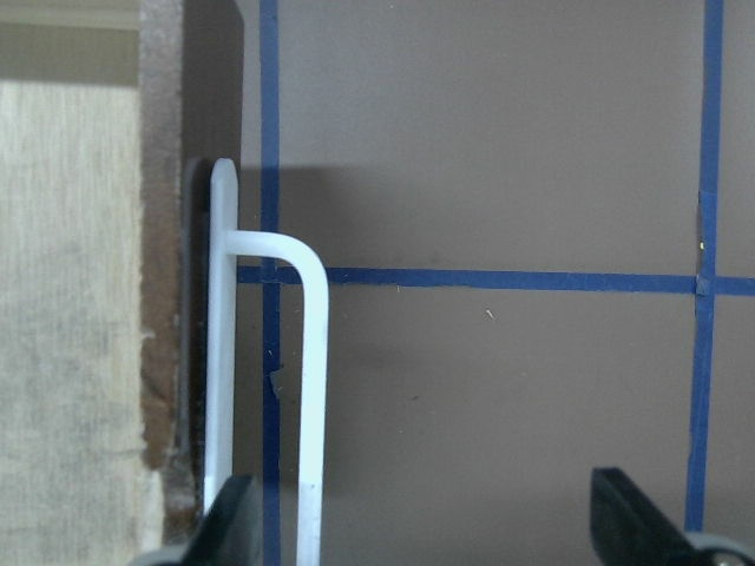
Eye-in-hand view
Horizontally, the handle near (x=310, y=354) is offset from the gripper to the left.
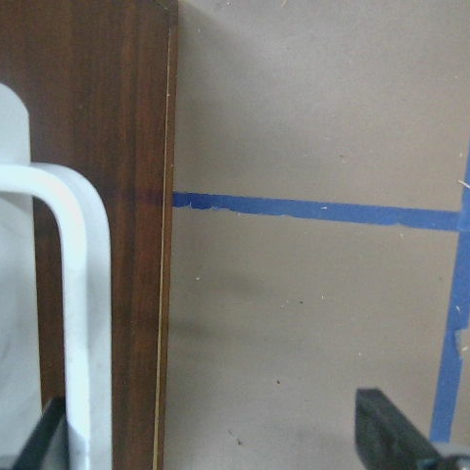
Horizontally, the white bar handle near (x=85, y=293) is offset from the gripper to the left.
